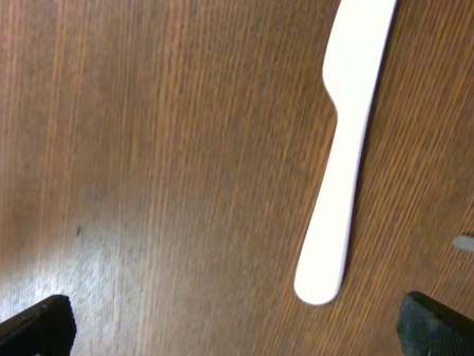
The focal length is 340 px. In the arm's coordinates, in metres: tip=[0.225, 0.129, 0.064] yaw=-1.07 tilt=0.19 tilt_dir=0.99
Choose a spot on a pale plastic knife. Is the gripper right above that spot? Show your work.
Pale plastic knife: at (360, 27)
Going straight down, the gripper lands at: (251, 214)
Error right in the picture: about 0.043 m
Error up in the picture: about 0.083 m
Picture right, in the arm's axes = (cos(yaw), sin(yaw)) = (cos(-1.07), sin(-1.07)) = (0.480, -0.877)
Picture up, in the arm's axes = (-sin(yaw), cos(yaw)) = (0.877, 0.480)
Move = error right * picture right + error up * picture up = 0.043 * (0.480, -0.877) + 0.083 * (0.877, 0.480) = (0.093, 0.002) m
Goal = tip + move = (0.225, 0.129) + (0.093, 0.002) = (0.318, 0.131) m
Distance to move = sqrt(0.093^2 + 0.002^2) = 0.093 m
Lined up (within 0.02 m)? 0.093 >= 0.02, so no
